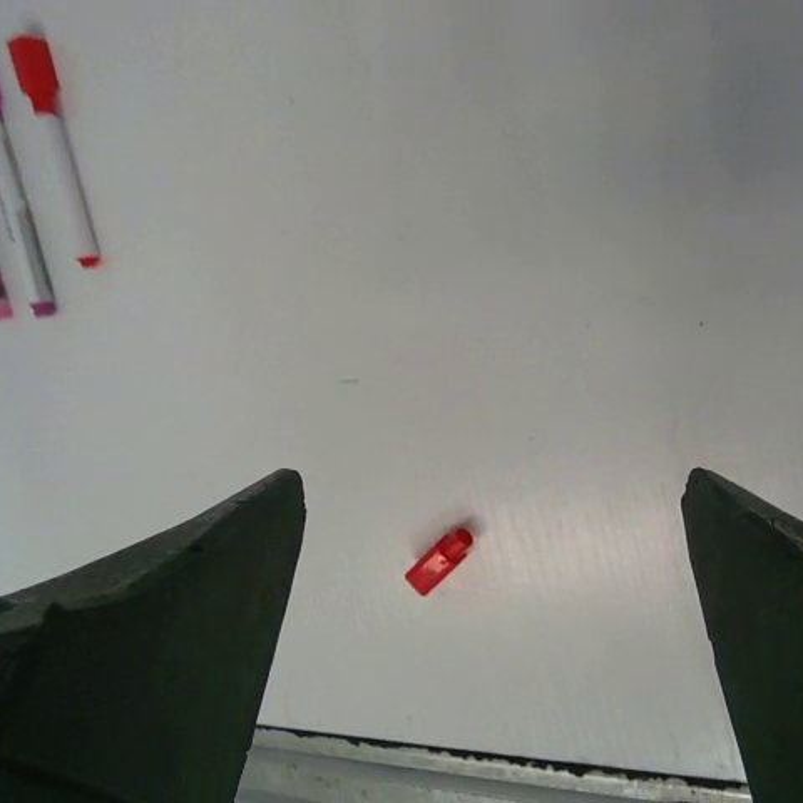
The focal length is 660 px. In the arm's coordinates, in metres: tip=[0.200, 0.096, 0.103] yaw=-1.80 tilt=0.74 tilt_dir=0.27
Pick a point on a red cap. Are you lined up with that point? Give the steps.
Red cap: at (35, 74)
Spot straight below the gripper: (600, 385)
Gap right in the image ~ -0.273 m
Gap up in the image ~ 0.124 m
Image right, in the arm's axes = (cos(yaw), sin(yaw)) = (cos(-1.80), sin(-1.80)) = (-0.227, -0.974)
Image up, in the arm's axes = (-sin(yaw), cos(yaw)) = (0.974, -0.227)
Move = gap right * image right + gap up * image up = -0.273 * (-0.227, -0.974) + 0.124 * (0.974, -0.227) = (0.183, 0.238) m
Target = tip + move = (0.200, 0.096) + (0.183, 0.238) = (0.383, 0.334) m
Distance to move = sqrt(0.183**2 + 0.238**2) = 0.300 m
Lined up (within 0.02 m)? 0.300 >= 0.02, so no
